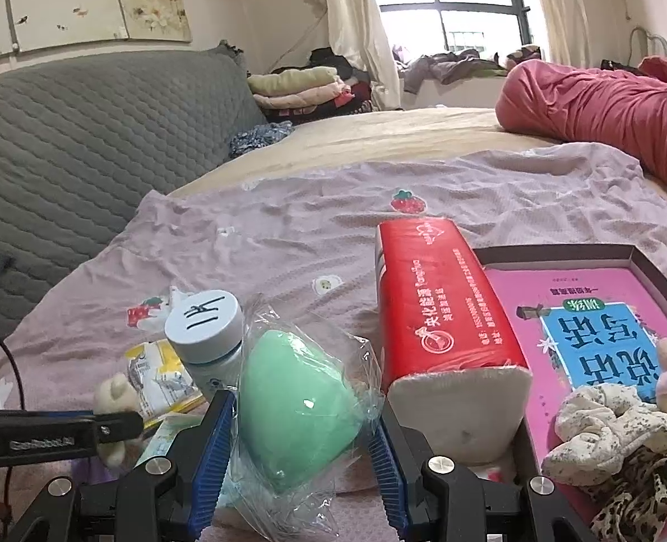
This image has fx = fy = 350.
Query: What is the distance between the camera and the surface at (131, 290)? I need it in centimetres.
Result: The camera is 45.1 centimetres from the surface at (131, 290).
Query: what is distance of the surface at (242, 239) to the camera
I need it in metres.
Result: The depth is 0.538 metres.
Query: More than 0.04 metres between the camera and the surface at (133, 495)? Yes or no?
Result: Yes
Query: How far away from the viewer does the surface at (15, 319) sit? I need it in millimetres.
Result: 441 millimetres from the camera.
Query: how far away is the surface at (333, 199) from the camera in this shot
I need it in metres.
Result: It's 0.577 metres away.
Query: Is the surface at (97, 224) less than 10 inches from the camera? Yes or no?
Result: No
